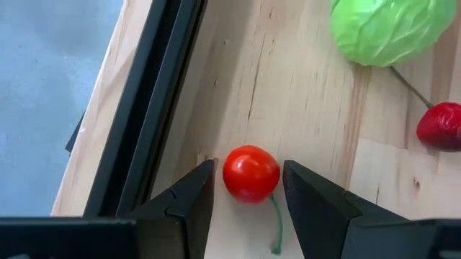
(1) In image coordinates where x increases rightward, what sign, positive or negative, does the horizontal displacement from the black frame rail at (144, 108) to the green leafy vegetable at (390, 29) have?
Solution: Positive.
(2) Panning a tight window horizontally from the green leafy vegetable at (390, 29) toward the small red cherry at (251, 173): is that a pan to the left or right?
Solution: Left.
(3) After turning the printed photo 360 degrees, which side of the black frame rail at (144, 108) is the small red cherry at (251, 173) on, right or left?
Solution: Right.
